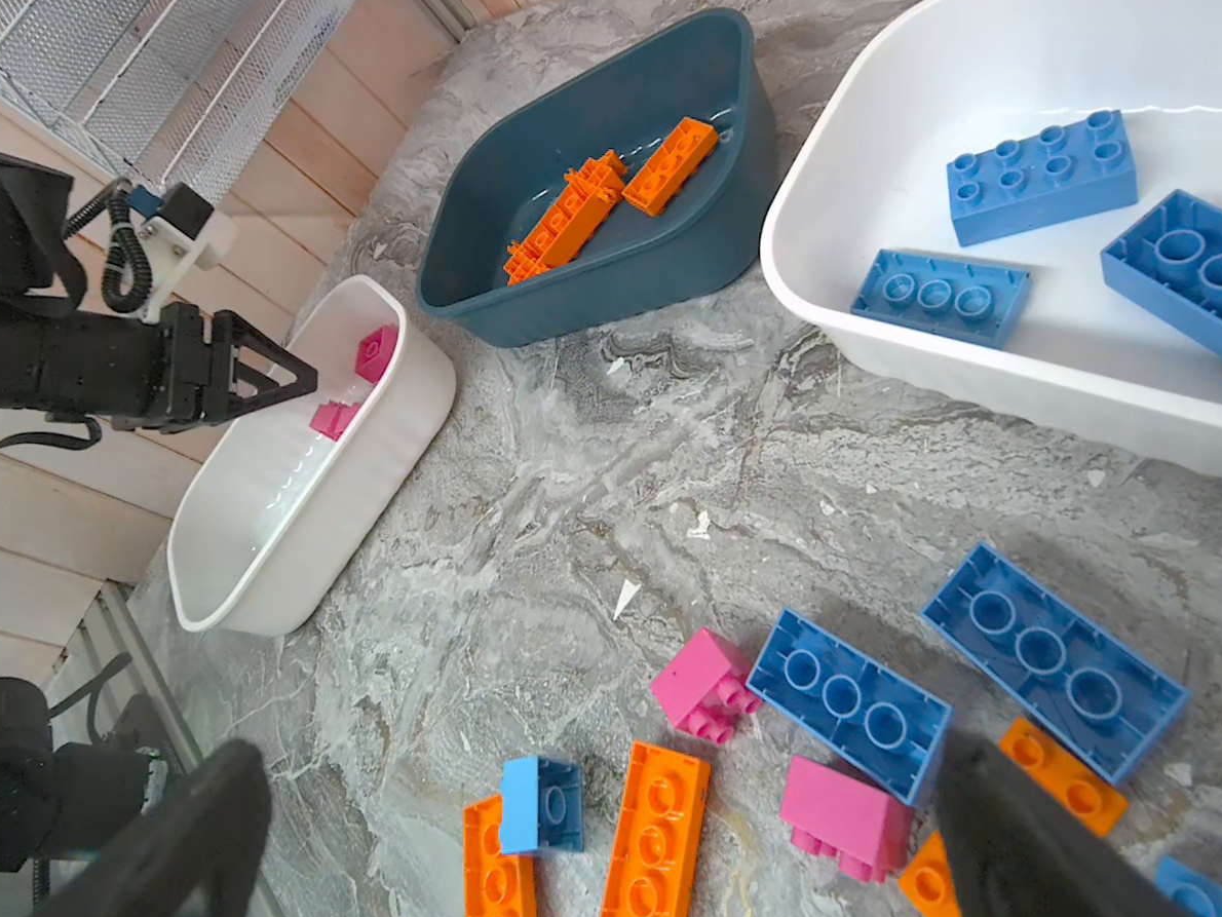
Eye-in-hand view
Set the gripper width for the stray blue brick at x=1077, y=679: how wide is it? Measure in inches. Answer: 1.3 inches
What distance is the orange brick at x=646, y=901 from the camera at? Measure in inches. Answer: 10.2 inches
